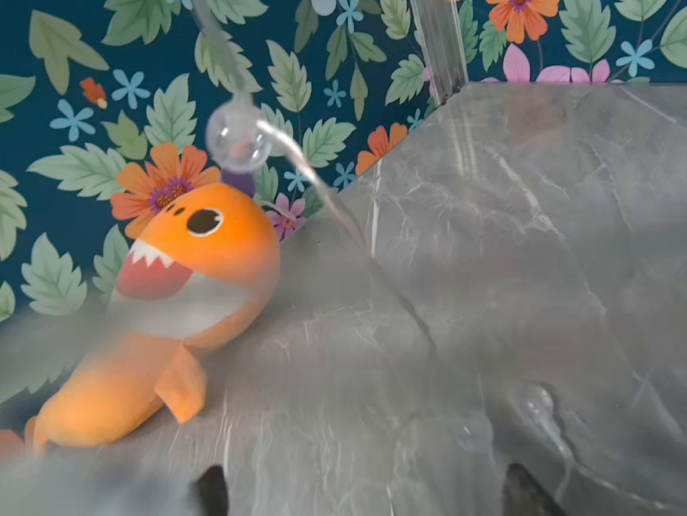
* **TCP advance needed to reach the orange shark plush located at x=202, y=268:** 6.2 in
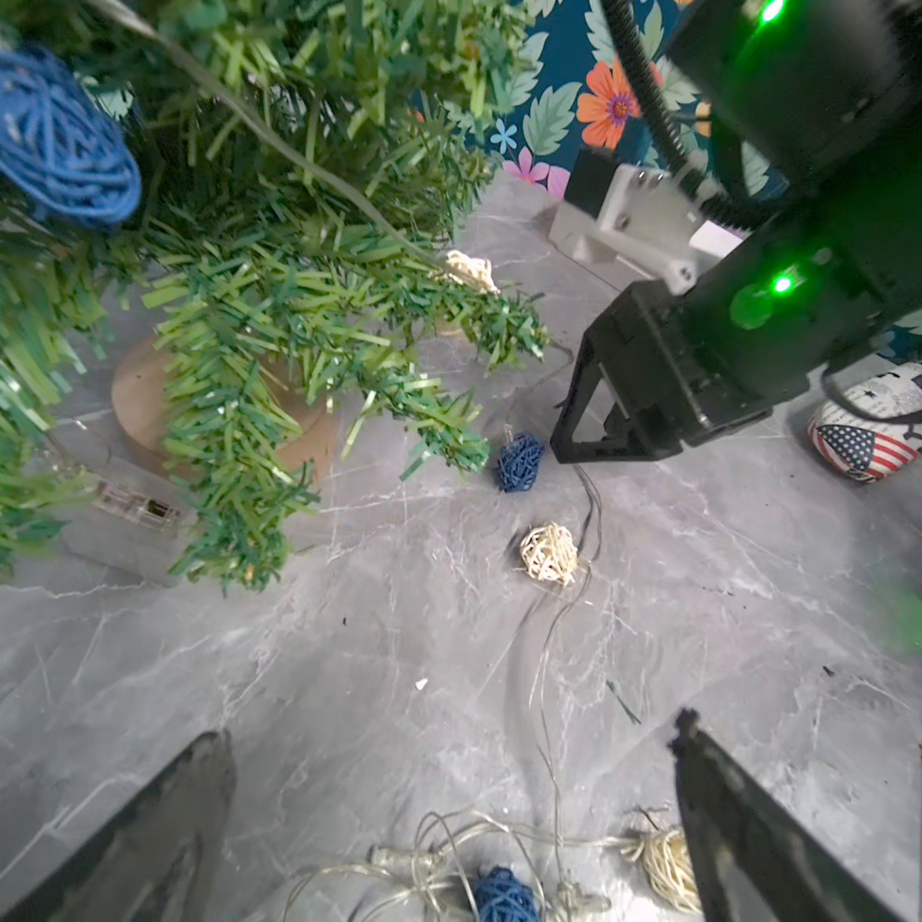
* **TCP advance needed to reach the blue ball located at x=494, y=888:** 1.8 in
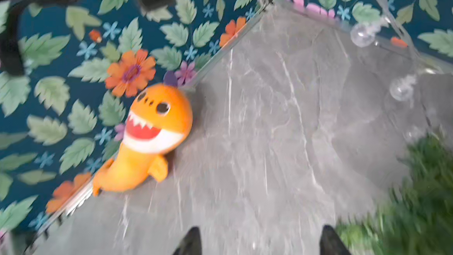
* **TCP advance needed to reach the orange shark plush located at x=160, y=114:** 12.2 in
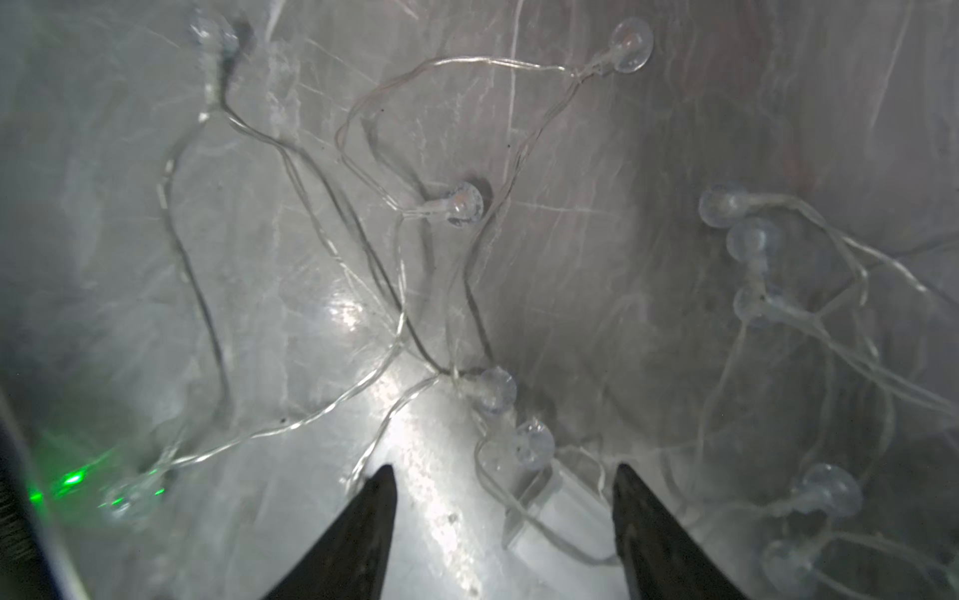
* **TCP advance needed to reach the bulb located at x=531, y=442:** 1.4 in
